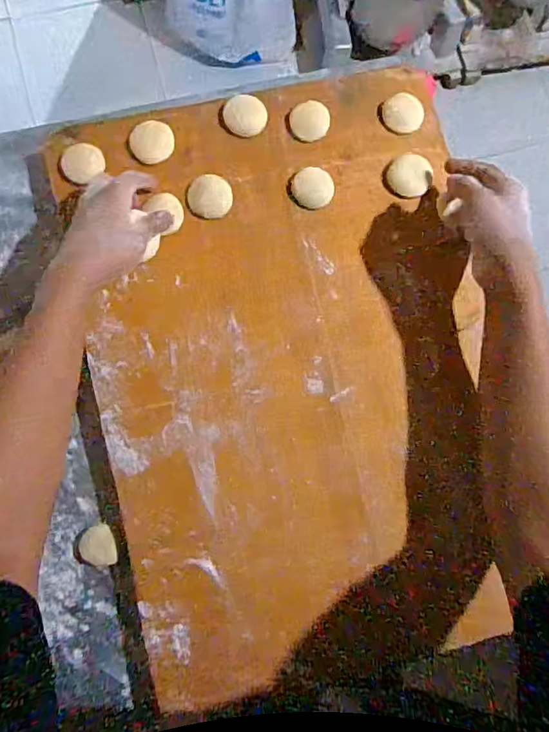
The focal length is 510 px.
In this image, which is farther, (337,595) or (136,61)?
(136,61)

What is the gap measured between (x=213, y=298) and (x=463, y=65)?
152.0cm

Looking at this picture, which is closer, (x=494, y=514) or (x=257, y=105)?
(x=494, y=514)

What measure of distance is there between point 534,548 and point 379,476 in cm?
14.6

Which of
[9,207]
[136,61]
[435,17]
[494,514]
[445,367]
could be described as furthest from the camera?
[136,61]

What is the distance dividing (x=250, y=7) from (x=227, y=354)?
1.342 metres

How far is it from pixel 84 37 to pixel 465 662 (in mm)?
1887

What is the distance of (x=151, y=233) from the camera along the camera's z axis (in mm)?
504

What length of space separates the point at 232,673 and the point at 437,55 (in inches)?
66.68

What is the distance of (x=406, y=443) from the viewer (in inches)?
20.29

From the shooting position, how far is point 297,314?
53.8cm

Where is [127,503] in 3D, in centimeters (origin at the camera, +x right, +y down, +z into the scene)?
(-14.4, 13.4, 50.3)

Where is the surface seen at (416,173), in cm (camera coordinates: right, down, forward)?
(15.1, -20.5, 54.9)

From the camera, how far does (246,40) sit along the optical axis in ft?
4.881

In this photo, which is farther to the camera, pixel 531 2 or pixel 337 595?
pixel 531 2

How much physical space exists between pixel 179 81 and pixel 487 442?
153.7cm

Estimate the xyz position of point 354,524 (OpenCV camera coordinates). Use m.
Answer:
(0.079, 0.156, 0.508)

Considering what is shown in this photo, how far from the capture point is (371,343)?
20.85 inches

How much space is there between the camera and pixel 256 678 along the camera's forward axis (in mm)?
476

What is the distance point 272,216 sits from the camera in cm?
55.0

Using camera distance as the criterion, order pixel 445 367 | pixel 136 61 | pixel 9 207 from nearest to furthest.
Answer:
pixel 445 367 < pixel 9 207 < pixel 136 61

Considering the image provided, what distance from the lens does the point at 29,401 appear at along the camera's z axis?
58.6cm

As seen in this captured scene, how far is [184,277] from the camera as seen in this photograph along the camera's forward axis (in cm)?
53.4
